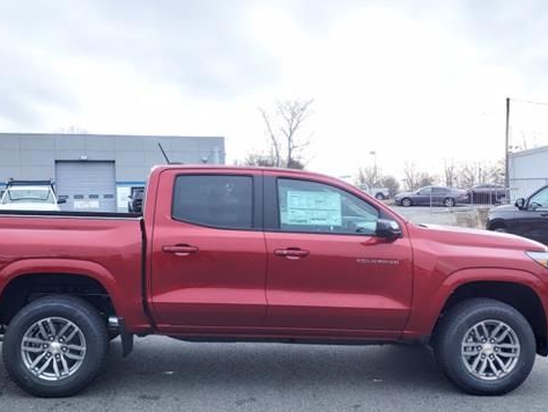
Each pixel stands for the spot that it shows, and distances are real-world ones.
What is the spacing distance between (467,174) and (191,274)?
247 feet

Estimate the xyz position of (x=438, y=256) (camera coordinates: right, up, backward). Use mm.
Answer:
(1342, -413, -4211)

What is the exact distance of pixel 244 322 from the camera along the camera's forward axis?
4101mm

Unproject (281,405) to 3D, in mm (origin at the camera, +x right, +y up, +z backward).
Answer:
(55, -1557, -3918)

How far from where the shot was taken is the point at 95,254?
154 inches

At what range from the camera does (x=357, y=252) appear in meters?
4.14

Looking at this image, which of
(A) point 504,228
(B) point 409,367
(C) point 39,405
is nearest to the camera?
(C) point 39,405

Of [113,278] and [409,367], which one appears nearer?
[113,278]

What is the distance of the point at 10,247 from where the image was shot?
3.85 m

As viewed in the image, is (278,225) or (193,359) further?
(193,359)

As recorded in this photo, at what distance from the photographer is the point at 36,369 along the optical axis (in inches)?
152

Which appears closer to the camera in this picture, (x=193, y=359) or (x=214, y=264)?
(x=214, y=264)

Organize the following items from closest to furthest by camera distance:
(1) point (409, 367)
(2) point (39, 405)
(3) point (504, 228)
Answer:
(2) point (39, 405) → (1) point (409, 367) → (3) point (504, 228)

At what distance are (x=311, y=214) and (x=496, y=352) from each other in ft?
6.18

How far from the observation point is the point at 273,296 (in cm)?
408

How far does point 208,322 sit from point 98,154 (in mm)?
31591

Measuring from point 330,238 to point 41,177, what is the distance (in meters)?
32.5

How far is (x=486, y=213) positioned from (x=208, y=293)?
19.9 meters

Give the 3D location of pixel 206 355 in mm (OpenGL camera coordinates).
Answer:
(-694, -1532, -5074)

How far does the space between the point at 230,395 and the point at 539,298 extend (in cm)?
269

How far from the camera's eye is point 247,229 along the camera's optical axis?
13.6 ft

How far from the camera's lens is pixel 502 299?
14.9ft

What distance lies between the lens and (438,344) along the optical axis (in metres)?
4.28
